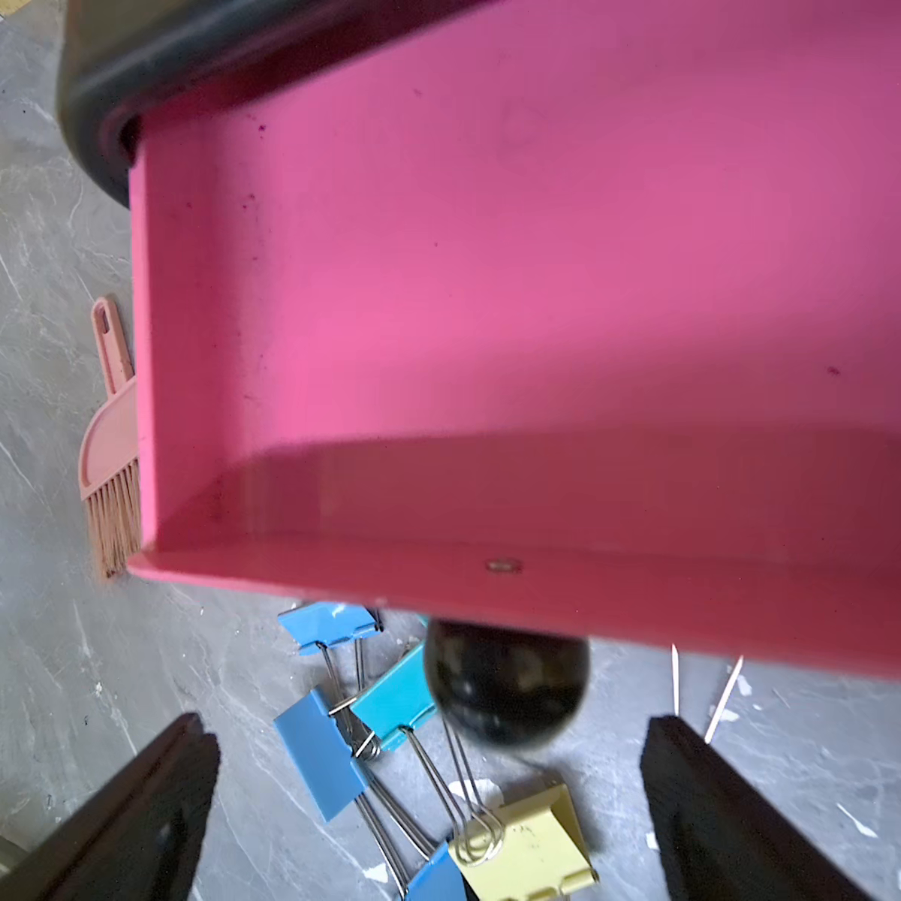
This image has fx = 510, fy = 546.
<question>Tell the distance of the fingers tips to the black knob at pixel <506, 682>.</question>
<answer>Approx. 2.2cm</answer>
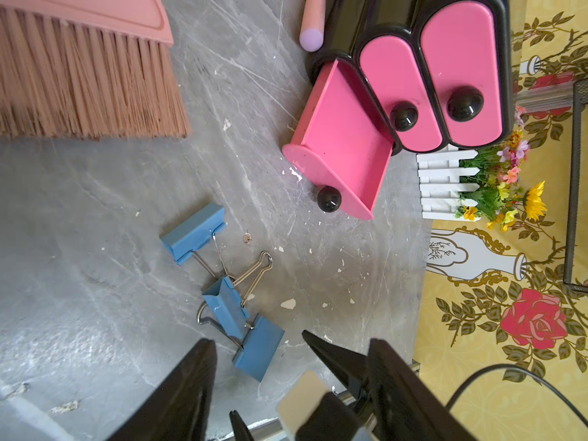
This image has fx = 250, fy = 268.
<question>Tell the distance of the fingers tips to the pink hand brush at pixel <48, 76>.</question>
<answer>Approx. 18.5cm</answer>
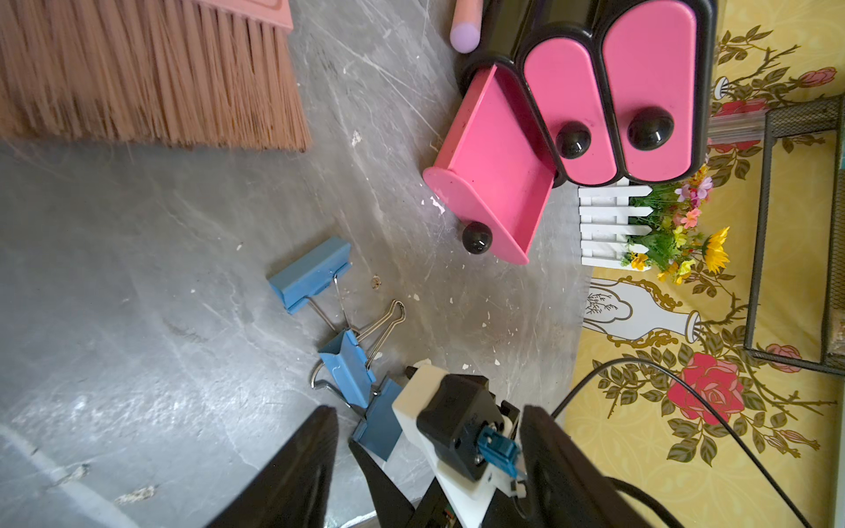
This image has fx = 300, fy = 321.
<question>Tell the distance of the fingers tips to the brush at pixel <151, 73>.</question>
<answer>Approx. 17.5cm</answer>
